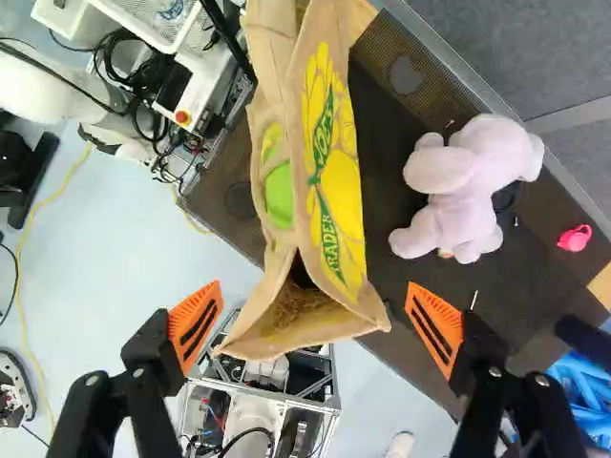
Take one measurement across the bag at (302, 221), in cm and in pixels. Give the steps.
True size ≈ 34.6 cm
Edges: (302, 26), (302, 346)
Apparent size = 346 − 26 = 320 px
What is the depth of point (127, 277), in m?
1.299
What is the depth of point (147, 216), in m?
1.227
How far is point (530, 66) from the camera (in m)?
0.386
